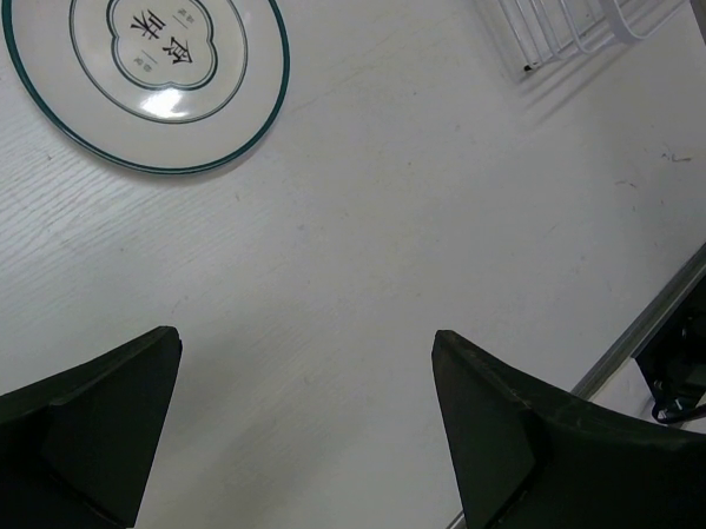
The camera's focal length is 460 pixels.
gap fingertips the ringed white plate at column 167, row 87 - 257 millimetres
